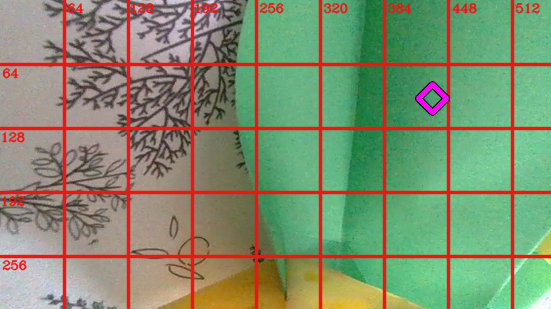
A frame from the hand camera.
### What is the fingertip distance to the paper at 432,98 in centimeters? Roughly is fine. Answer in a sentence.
I estimate 5 cm.

